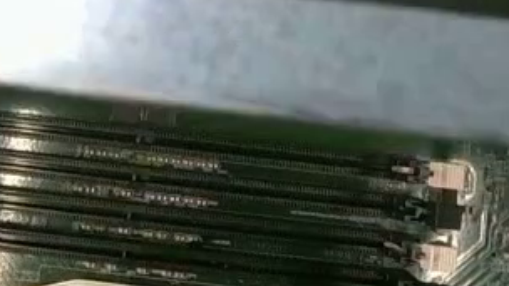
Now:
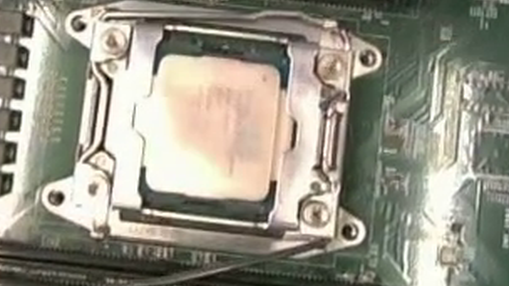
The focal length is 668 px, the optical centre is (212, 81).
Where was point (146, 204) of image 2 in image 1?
out of view
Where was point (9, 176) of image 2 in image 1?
out of view
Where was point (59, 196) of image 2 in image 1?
out of view
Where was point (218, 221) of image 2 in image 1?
out of view
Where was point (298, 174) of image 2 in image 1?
out of view
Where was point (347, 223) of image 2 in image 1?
out of view
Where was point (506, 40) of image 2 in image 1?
out of view
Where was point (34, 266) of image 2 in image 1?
out of view
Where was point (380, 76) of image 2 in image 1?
out of view
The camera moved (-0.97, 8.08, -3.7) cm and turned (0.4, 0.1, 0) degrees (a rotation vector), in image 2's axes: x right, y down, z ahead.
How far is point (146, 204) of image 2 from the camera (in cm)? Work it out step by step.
Same point in image 1: out of view, so can't triangulate
Depth by eye ≈ 20.8 cm
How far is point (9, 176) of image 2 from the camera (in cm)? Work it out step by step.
Same point in image 1: out of view, so can't triangulate
Depth by eye ≈ 21.1 cm
